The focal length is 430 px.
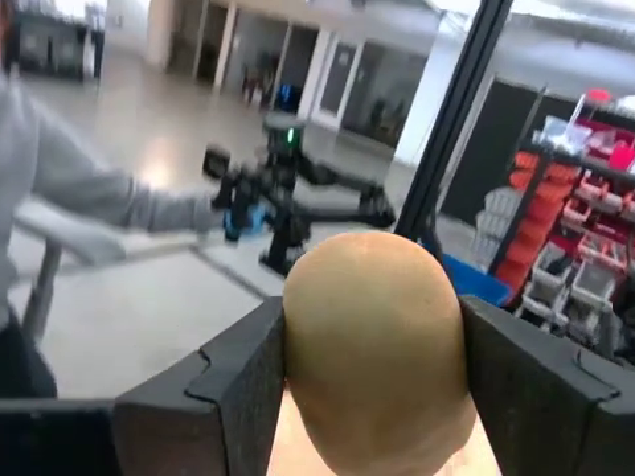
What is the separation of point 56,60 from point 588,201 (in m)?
5.498

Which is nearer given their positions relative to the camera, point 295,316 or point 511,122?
point 295,316

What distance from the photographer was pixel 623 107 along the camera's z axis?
10.485 feet

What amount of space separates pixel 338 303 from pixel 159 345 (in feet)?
6.193

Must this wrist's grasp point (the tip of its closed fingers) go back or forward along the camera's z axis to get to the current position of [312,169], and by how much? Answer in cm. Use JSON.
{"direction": "forward", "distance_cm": 70.4}

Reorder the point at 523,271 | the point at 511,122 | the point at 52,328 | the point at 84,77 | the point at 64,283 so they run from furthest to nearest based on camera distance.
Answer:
the point at 84,77, the point at 511,122, the point at 523,271, the point at 64,283, the point at 52,328

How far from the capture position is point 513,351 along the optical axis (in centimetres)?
7.6

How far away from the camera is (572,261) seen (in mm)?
2017

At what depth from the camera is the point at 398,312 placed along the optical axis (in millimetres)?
91

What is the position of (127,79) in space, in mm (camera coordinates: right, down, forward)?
(-2543, -2121, 5779)

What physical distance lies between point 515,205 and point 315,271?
103.19 inches

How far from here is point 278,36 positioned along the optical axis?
18.572ft

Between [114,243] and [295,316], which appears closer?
[295,316]

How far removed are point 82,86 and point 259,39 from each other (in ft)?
7.559

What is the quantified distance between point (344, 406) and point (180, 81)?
6.869 metres

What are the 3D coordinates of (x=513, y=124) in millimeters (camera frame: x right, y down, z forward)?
(1726, -992, 3682)

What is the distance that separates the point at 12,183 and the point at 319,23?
5.449 meters

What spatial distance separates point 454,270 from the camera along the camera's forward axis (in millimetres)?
2409

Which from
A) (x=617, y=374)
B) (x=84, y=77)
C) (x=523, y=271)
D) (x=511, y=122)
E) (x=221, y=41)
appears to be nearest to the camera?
(x=617, y=374)

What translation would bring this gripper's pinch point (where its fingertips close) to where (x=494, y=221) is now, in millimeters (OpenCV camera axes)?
(1049, -118, 2418)

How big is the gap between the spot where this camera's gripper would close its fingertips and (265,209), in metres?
0.691

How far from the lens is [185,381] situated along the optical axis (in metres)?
0.063

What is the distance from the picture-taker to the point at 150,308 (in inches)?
79.67

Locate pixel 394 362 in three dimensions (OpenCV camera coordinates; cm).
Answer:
(1.6, 2.7, 9.0)

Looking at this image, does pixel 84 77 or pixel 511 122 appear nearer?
pixel 511 122

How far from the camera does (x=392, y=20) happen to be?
5.026m

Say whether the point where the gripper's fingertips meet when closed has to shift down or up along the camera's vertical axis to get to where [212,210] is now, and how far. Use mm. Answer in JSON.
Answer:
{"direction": "up", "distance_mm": 70}
